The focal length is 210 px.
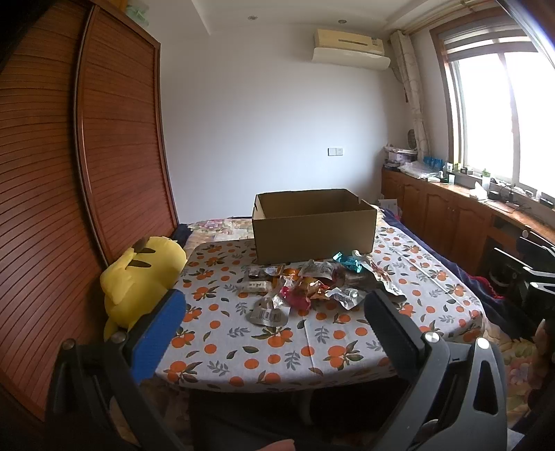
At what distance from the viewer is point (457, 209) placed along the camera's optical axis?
1.149 meters

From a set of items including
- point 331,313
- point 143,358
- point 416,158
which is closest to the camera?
point 143,358

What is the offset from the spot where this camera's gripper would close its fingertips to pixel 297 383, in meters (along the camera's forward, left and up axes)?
(0.111, -0.029, -0.180)

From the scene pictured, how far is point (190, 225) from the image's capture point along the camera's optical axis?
1.397 metres

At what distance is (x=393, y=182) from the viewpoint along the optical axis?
2.041 m

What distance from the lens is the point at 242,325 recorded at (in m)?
0.343

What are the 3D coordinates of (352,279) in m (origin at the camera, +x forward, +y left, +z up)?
(0.407, -0.155, -0.100)

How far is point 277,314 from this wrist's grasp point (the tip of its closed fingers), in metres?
0.249

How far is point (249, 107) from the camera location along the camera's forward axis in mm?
1916

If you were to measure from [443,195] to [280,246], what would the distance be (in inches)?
61.71

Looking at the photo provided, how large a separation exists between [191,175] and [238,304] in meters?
2.085

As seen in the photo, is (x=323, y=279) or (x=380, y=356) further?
(x=323, y=279)

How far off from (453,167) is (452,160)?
0.078 meters

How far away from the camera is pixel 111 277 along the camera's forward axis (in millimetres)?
508

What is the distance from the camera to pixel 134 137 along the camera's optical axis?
0.818 m

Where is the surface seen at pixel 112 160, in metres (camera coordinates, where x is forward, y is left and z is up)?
(0.661, 0.687, 0.293)

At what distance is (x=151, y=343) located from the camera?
7.2cm

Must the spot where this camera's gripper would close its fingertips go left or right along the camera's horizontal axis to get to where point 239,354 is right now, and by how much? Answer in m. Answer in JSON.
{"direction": "left", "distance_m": 0.056}

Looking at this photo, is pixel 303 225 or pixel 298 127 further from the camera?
pixel 298 127

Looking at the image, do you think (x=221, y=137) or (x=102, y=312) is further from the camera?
(x=221, y=137)

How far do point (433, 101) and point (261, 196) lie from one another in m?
2.188

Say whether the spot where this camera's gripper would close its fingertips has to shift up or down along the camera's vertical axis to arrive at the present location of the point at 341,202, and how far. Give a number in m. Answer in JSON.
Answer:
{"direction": "up", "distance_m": 0.129}

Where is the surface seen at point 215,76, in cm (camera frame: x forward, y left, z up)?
(174.3, 63.5, 161.2)

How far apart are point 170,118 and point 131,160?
144.5 centimetres

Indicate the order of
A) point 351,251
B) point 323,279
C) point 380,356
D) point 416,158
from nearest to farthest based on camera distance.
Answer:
point 380,356
point 323,279
point 351,251
point 416,158

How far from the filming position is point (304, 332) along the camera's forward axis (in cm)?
32.3

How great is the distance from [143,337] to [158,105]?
1.431m
